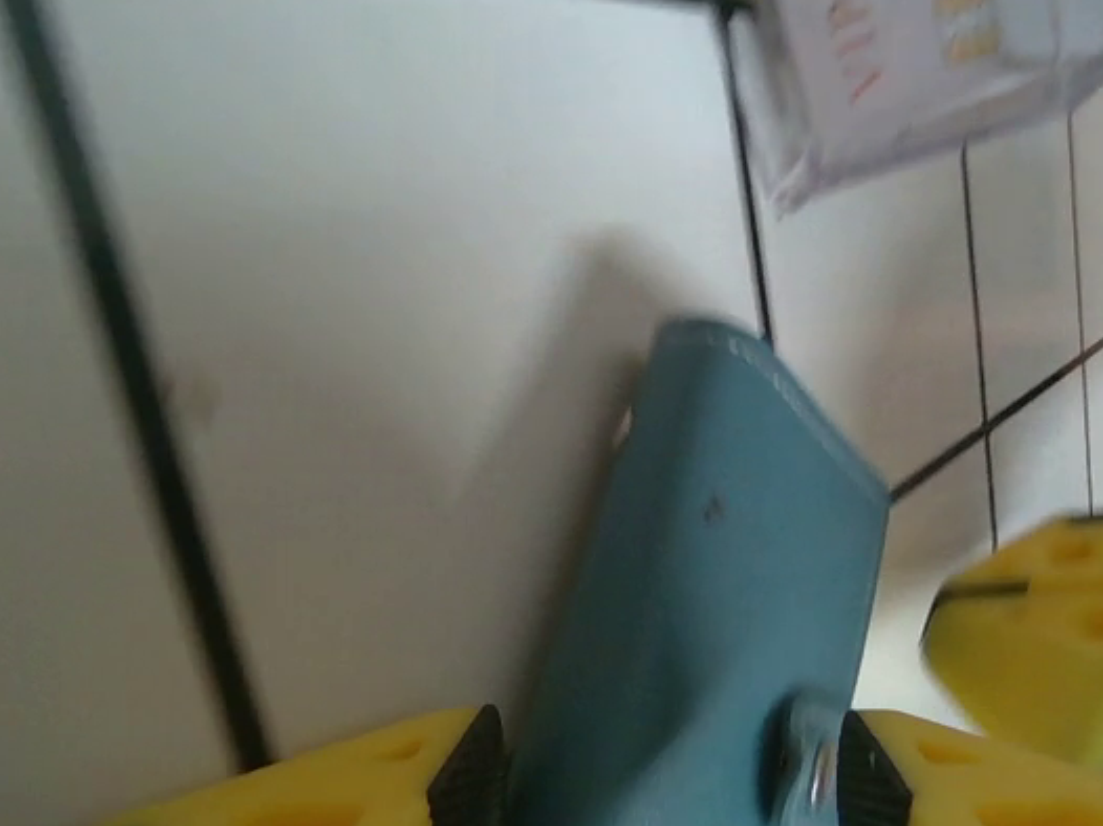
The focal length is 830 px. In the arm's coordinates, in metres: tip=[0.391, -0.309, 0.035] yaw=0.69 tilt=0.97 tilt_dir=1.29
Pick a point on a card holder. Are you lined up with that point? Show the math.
Card holder: at (716, 569)
Spot straight below the gripper: (657, 743)
Gap right in the picture ~ 0.010 m
Gap up in the picture ~ 0.019 m
Picture right, in the arm's axes = (cos(yaw), sin(yaw)) = (cos(0.69), sin(0.69)) = (0.771, 0.637)
Picture up, in the arm's axes = (-sin(yaw), cos(yaw)) = (-0.637, 0.771)
Move = gap right * picture right + gap up * picture up = 0.010 * (0.771, 0.637) + 0.019 * (-0.637, 0.771) = (-0.004, 0.021) m
New position = tip + move = (0.391, -0.309) + (-0.004, 0.021) = (0.387, -0.288) m
Length of the move = sqrt((-0.004)**2 + 0.021**2) = 0.021 m
Lined up (within 0.02 m)? 0.021 >= 0.02, so no
